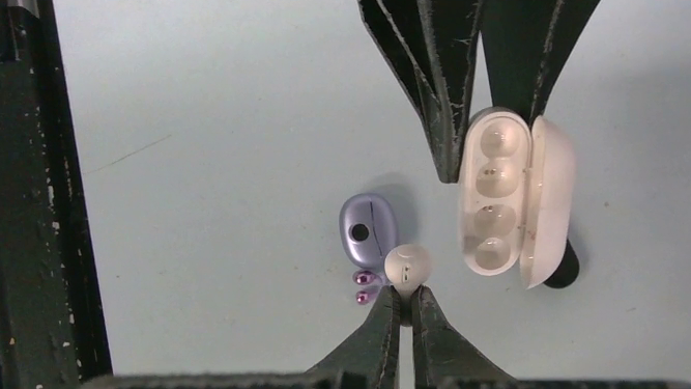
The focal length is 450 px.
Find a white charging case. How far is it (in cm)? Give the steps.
Location: (517, 161)
Edge pixels: (504, 271), (525, 124)
Apparent span = sqrt((525 - 504)^2 + (271 - 124)^2) = 148 px
True span: about 5.9 cm
Depth = focal length * true span / apparent span = 450 * 5.9 / 148 = 17.9 cm
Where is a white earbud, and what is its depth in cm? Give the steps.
Location: (407, 261)
Edge pixels: (390, 282), (425, 250)
Apparent span = sqrt((425 - 390)^2 + (282 - 250)^2) = 47 px
True span: about 1.6 cm
Depth = focal length * true span / apparent span = 450 * 1.6 / 47 = 15.3 cm
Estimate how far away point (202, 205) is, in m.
0.374
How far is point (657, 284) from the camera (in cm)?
43.4
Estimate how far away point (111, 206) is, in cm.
36.4
